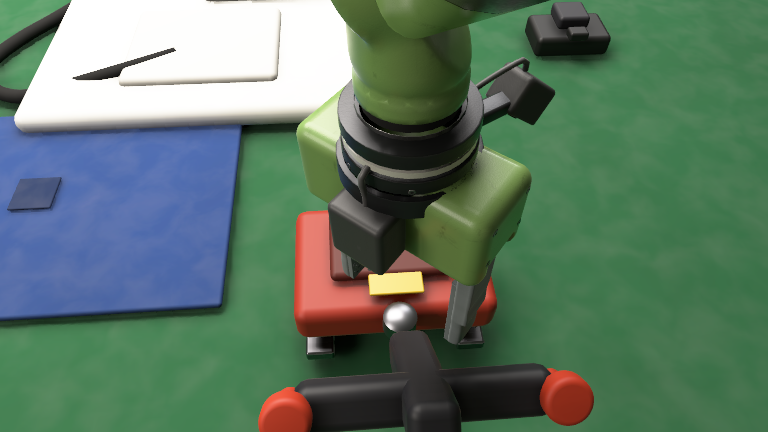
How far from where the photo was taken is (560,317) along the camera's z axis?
595 mm

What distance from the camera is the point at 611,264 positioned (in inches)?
25.18

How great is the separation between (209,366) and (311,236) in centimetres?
16.8

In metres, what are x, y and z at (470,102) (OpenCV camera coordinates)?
(0.037, -0.049, 0.238)

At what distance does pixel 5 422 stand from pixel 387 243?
0.48 meters

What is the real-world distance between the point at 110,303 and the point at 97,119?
28.2 cm

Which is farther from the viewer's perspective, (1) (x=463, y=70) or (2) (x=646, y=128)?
(2) (x=646, y=128)

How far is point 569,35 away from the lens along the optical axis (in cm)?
85.0

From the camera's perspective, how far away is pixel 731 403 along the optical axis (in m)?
0.54

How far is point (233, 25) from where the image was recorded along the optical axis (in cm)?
84.1

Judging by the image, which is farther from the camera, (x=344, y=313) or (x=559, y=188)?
(x=559, y=188)

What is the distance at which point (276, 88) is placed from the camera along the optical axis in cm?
76.6

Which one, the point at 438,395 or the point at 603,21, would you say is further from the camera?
the point at 603,21

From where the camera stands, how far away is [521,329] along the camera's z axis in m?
0.59

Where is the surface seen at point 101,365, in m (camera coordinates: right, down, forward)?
(-0.284, 0.150, 0.552)

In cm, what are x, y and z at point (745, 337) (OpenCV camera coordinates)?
(38.5, 12.9, 58.5)

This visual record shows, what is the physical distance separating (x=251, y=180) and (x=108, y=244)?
0.18 meters

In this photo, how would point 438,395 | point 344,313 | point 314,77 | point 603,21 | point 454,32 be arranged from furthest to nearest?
1. point 603,21
2. point 314,77
3. point 344,313
4. point 438,395
5. point 454,32

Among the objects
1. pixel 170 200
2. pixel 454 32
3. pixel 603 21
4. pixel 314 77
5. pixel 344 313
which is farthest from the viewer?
pixel 603 21

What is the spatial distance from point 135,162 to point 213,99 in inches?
5.20

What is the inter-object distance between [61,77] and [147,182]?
234mm

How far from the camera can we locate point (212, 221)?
2.141 feet

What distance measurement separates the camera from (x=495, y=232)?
0.24 m
